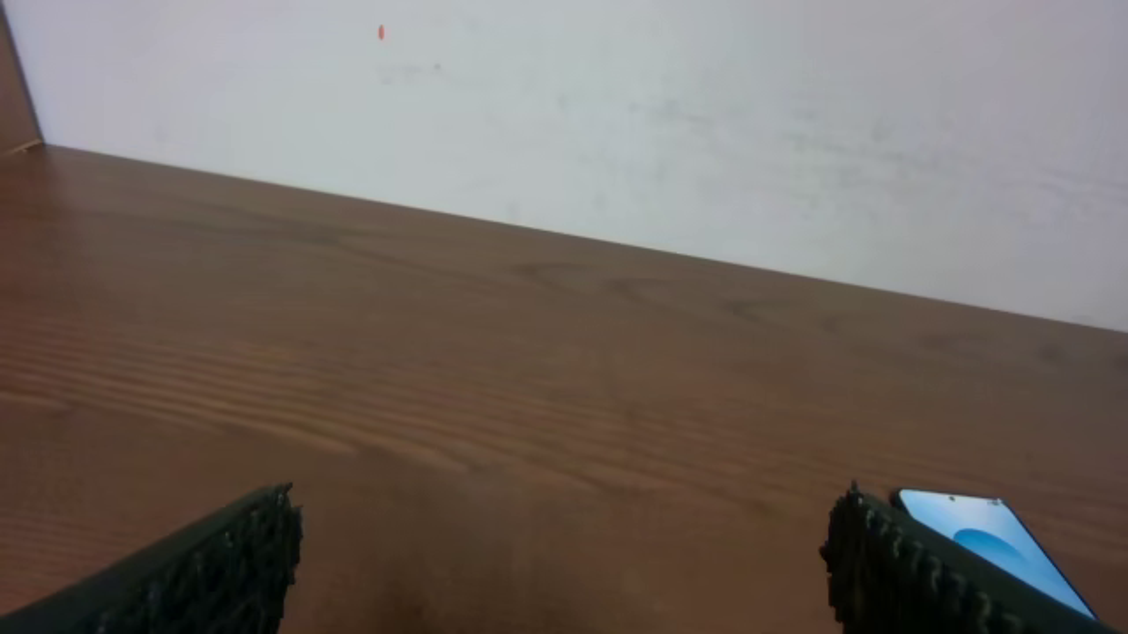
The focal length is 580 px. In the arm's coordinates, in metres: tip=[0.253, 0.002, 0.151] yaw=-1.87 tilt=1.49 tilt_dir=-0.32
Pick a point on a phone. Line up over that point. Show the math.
Phone: at (977, 522)
Where the gripper would land: below the image
Gap right in the image ≈ 0.277 m
Gap up in the image ≈ 0.163 m
Image right, in the arm's axes = (cos(yaw), sin(yaw)) = (cos(-1.87), sin(-1.87)) = (-0.295, -0.956)
Image up, in the arm's axes = (-sin(yaw), cos(yaw)) = (0.956, -0.295)
Move = gap right × image right + gap up × image up = 0.277 × (-0.295, -0.956) + 0.163 × (0.956, -0.295) = (0.074, -0.313) m
New position = tip + move = (0.253, 0.002) + (0.074, -0.313) = (0.327, -0.311) m
Distance to move = √(0.074² + (-0.313)²) = 0.322 m
Lined up before the move (within 0.02 m)? 0.322 ≥ 0.02, so no
